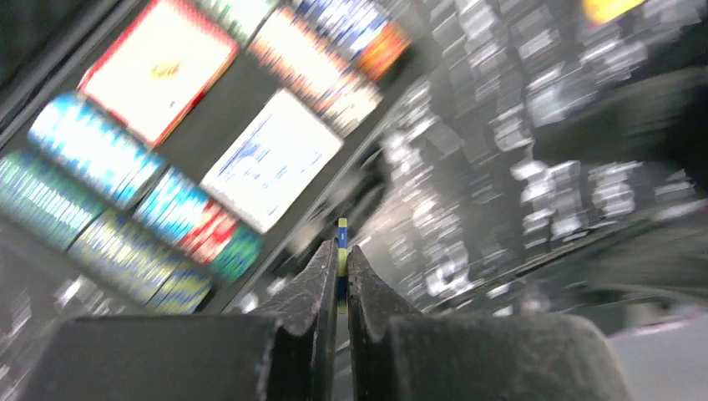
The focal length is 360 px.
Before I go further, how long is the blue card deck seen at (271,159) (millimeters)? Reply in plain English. A ruler laid along the blue card deck seen at (271,159) would read about 103 mm.
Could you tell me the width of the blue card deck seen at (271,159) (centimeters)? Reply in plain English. The blue card deck seen at (271,159) is roughly 6.8 cm across.
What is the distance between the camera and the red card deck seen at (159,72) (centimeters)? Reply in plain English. The red card deck seen at (159,72) lies at roughly 27.0 cm from the camera.
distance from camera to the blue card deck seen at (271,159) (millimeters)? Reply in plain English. The blue card deck seen at (271,159) sits 296 mm from the camera.
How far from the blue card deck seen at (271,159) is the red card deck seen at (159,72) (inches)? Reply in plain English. As the crow flies, the red card deck seen at (159,72) to the blue card deck seen at (271,159) is 4.1 in.
